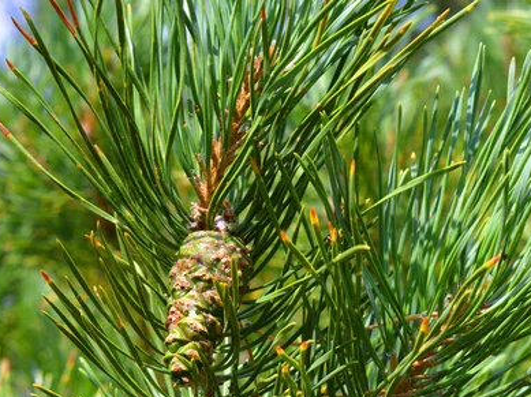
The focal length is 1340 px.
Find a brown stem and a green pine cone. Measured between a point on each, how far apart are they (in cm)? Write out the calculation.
Brown stem: at (231, 145), depth ≈ 42.4 cm
Green pine cone: at (199, 299), depth ≈ 40.7 cm
Gap across the image ≈ 4.9 cm
Depth gap = 42.4 - 40.7 = 1.7 cm
Straight-line distance = √(gap across the image² + depth gap²) = √(4.9² + 1.7²) = 5.2 cm
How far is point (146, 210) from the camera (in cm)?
42.3
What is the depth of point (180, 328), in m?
0.405
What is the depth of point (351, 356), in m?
0.412
